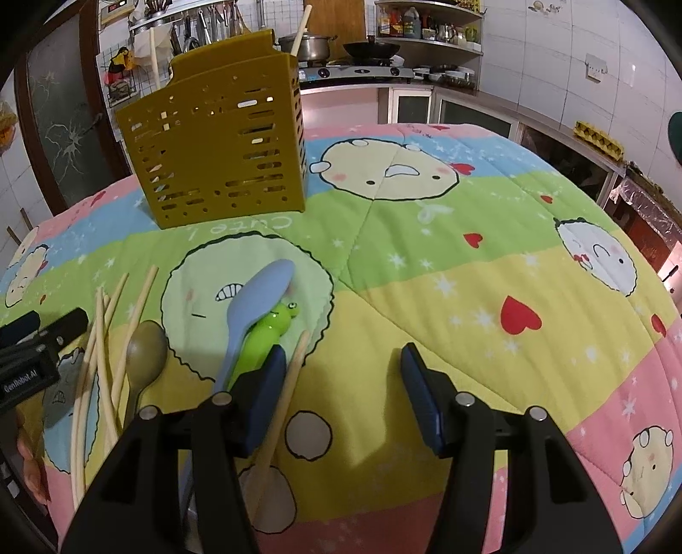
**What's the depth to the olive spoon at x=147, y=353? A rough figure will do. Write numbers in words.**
Eleven centimetres.

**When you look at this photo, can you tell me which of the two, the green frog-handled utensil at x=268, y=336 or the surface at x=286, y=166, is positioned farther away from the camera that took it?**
The surface at x=286, y=166.

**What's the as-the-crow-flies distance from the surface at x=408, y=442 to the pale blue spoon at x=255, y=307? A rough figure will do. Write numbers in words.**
Ten centimetres.

